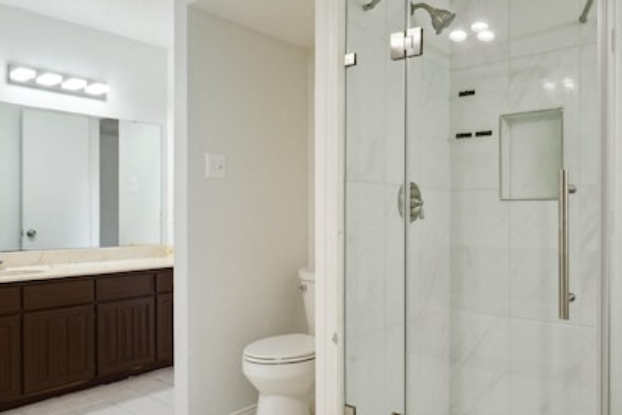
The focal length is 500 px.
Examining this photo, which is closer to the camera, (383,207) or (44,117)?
(383,207)

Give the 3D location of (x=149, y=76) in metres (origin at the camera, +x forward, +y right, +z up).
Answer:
(4.18, -1.34, 1.09)

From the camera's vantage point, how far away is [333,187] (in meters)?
1.93

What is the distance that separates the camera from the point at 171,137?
13.9 ft

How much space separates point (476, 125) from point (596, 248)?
86cm

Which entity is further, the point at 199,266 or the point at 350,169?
the point at 199,266

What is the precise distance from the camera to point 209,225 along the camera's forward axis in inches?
102

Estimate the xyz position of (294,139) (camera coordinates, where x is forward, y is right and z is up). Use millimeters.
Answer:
(3088, -103, 421)

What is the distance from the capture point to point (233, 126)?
2.72 m

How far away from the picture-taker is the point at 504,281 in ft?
7.20

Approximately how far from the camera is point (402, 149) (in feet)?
6.68

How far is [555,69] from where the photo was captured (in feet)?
6.58

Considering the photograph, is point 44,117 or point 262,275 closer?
point 262,275

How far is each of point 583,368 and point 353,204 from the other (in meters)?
1.07

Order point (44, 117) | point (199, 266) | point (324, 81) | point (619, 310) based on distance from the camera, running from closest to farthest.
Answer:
point (619, 310) → point (324, 81) → point (199, 266) → point (44, 117)

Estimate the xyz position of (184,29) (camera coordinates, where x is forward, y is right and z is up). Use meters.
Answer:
(2.53, -0.64, 0.90)

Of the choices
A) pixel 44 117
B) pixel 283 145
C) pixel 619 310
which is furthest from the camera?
pixel 44 117

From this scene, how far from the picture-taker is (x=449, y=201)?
7.34 feet

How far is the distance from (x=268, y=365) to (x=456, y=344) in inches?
34.4

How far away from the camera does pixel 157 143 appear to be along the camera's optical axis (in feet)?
13.8

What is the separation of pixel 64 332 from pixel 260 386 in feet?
4.65

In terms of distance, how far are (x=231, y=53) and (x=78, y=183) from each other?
176cm

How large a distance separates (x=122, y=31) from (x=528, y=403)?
12.1 ft
